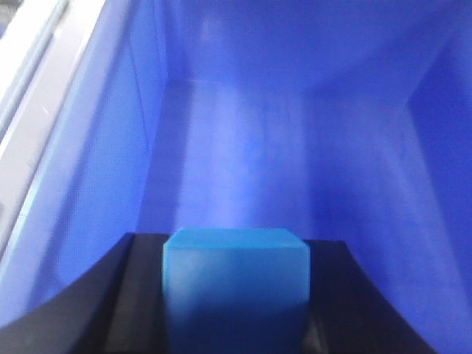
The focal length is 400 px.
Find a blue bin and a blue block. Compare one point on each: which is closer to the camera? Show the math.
Blue bin: pixel (86, 206), depth ≈ 24.8 cm
Blue block: pixel (234, 296), depth ≈ 9.2 cm
Depths: 9.2 < 24.8
Closer: blue block
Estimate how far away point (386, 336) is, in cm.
7.9
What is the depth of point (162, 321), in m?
0.091
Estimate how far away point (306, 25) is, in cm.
44.5
